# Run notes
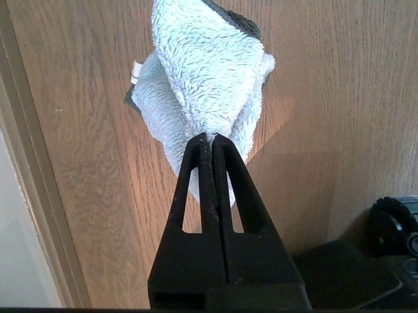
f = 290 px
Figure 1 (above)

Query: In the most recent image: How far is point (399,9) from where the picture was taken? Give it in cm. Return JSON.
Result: {"result_cm": 42.2}
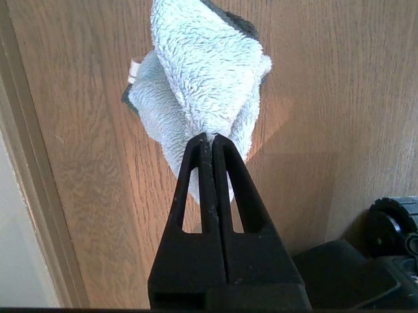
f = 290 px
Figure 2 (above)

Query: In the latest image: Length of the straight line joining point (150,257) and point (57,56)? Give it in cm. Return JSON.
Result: {"result_cm": 40.4}
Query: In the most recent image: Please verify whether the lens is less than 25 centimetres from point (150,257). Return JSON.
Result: {"result": false}
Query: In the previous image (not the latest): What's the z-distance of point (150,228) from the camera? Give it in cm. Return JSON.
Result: {"result_cm": 54.9}
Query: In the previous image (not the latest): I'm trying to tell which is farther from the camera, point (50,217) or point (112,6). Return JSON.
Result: {"result": "point (50,217)"}
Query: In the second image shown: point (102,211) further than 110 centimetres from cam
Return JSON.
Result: {"result": false}
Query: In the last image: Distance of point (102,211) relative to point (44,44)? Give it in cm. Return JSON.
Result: {"result_cm": 29.6}
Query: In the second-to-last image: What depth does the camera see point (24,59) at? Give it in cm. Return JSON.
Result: {"result_cm": 39.4}
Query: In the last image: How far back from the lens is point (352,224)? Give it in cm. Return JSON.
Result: {"result_cm": 56.3}
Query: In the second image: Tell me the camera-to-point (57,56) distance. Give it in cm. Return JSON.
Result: {"result_cm": 40.2}
